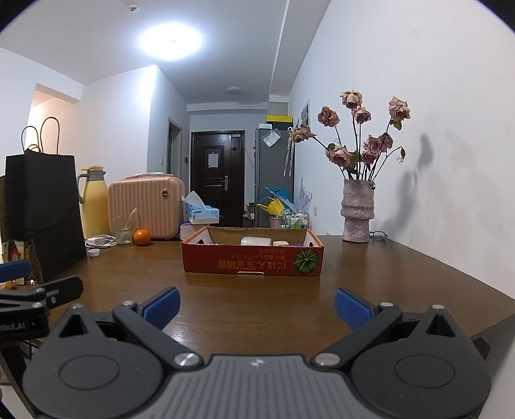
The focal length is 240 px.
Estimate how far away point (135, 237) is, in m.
0.747
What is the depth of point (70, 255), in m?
0.521
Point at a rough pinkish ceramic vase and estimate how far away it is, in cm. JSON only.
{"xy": [358, 192], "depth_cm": 80.8}
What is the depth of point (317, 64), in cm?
183.4
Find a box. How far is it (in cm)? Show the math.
Pixel: (213, 250)
Opposite edges: (181, 249), (322, 252)
Apparent size = √((322 - 181)² + (252 - 249)²) = 141 px
Physical size ≈ 31.8 cm
Depth = focal length × physical size / apparent size = 240 × 31.8 / 141 = 54.1 cm
